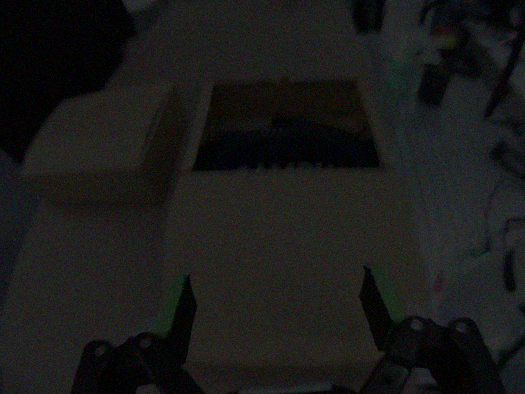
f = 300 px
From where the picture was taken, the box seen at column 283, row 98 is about 44.7 cm away.
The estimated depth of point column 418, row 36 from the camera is 73.1 cm.
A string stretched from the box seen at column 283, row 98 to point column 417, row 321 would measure 41.2 cm.
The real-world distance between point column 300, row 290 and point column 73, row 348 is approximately 31.6 cm.
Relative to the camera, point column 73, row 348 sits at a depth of 30.9 cm.
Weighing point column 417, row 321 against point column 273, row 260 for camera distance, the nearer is point column 417, row 321.
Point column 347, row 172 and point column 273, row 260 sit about 12.4 cm from each other.
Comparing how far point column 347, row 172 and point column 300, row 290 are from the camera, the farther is point column 347, row 172.
